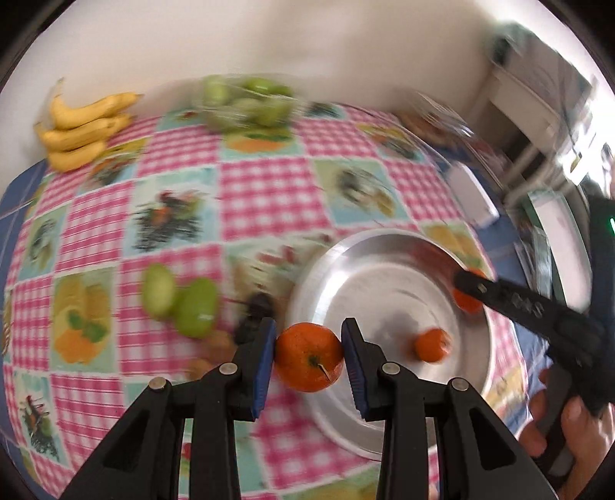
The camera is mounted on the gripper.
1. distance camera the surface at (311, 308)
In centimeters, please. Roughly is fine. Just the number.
20
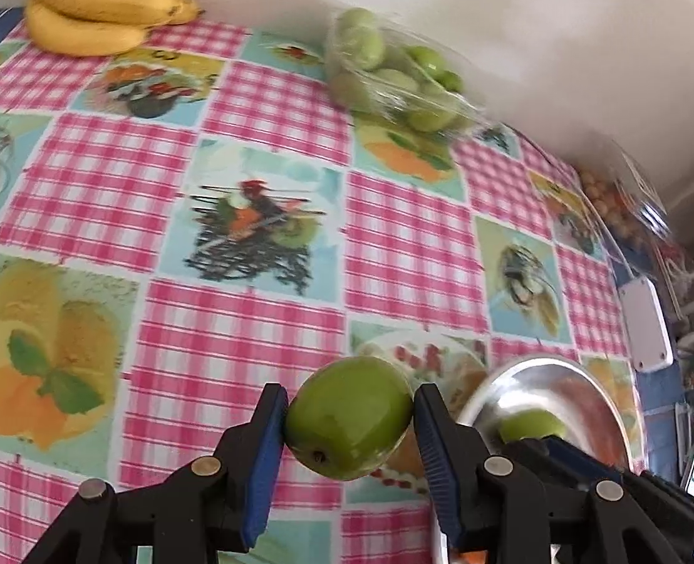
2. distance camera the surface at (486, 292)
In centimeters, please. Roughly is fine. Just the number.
31
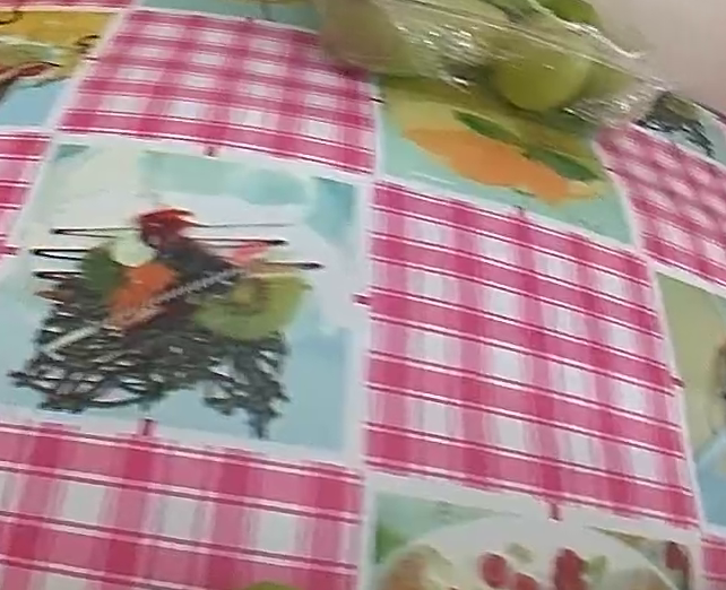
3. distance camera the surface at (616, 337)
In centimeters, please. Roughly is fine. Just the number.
26
